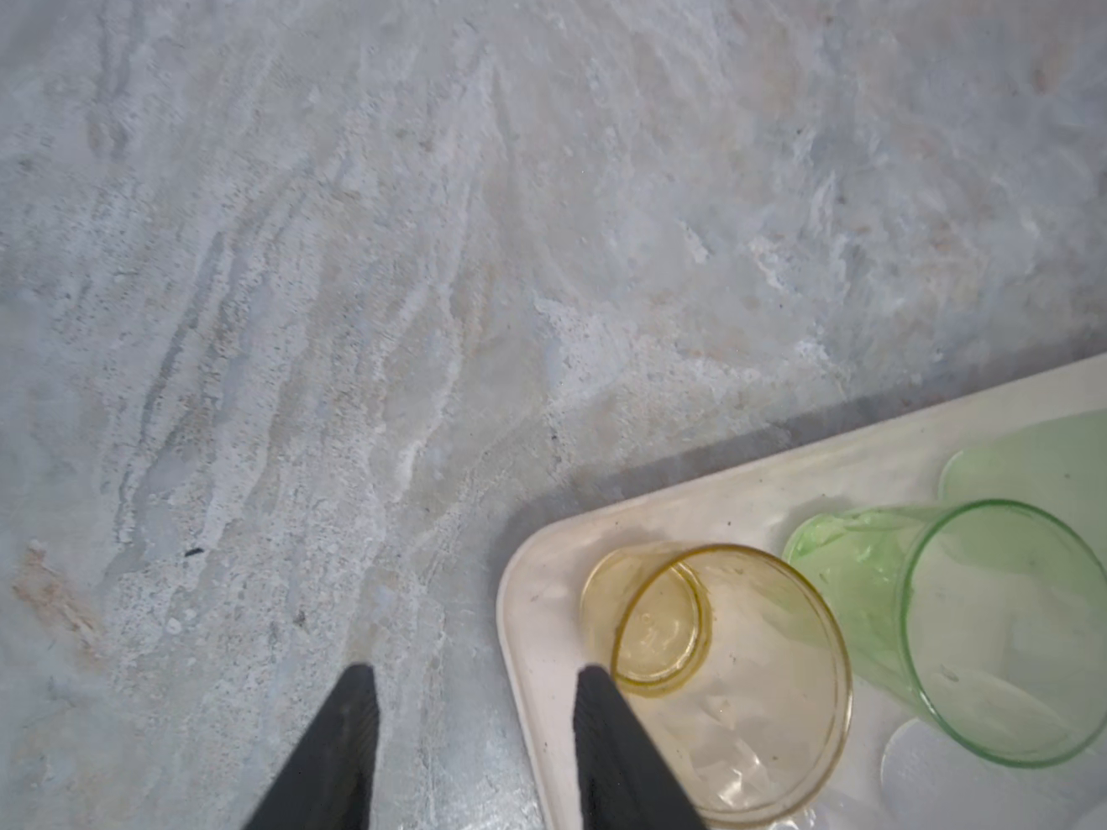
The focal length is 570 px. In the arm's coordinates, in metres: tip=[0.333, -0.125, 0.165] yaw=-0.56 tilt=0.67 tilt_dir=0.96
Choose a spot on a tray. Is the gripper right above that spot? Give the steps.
Tray: pixel (748, 503)
Where the gripper would land: (461, 574)
Error right in the picture ≈ 0.129 m
Error up in the picture ≈ 0.027 m
Picture right, in the arm's axes = (cos(yaw), sin(yaw)) = (cos(-0.56), sin(-0.56)) = (0.847, -0.531)
Picture up, in the arm's axes = (-sin(yaw), cos(yaw)) = (0.531, 0.847)
Move = error right × picture right + error up × picture up = 0.129 × (0.847, -0.531) + 0.027 × (0.531, 0.847) = (0.124, -0.046) m
Goal = tip + move = (0.333, -0.125) + (0.124, -0.046) = (0.457, -0.171) m
Distance to move = √(0.124² + (-0.046)²) = 0.132 m
Lined up (within 0.02 m)? 0.132 ≥ 0.02, so no
